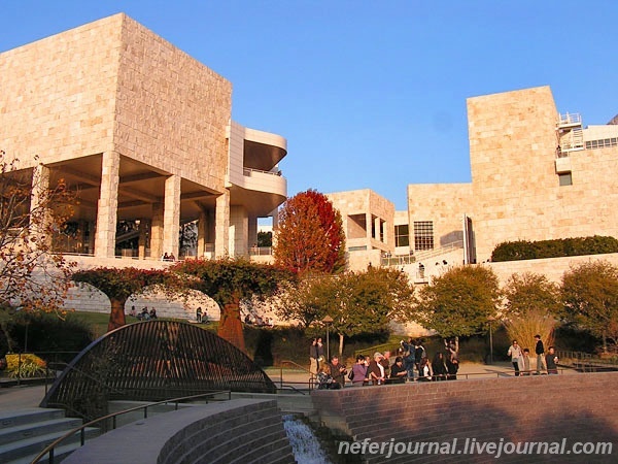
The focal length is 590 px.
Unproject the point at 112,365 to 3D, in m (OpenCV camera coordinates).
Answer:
(-3.58, 2.43, 10.75)

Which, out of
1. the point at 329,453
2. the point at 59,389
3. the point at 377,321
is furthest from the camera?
the point at 377,321

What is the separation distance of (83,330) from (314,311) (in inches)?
456

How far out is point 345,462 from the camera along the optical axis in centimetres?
1304

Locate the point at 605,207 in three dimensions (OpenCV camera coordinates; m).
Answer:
(19.19, -1.57, 38.19)

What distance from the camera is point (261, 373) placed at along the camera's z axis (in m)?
15.3

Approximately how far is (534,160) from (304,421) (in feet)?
108

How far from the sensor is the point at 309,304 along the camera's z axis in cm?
2997

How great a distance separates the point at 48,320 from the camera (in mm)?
23000

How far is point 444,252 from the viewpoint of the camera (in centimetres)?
4125

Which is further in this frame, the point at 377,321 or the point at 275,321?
the point at 275,321

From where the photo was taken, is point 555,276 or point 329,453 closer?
point 329,453

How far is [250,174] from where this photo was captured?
48125 mm

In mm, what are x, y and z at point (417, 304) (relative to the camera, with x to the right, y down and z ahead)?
(5723, 3825, 31031)

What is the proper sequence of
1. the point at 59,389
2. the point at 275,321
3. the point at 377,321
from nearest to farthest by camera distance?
the point at 59,389, the point at 377,321, the point at 275,321

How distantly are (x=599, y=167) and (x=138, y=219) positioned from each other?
42.8 m

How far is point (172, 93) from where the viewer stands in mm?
42438

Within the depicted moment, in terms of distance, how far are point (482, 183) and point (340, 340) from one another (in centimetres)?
1874

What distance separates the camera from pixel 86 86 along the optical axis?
129 feet

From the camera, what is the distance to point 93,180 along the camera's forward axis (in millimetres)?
46000

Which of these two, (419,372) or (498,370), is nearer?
(419,372)

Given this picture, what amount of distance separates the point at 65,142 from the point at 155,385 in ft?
106

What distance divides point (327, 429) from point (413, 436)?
107 inches
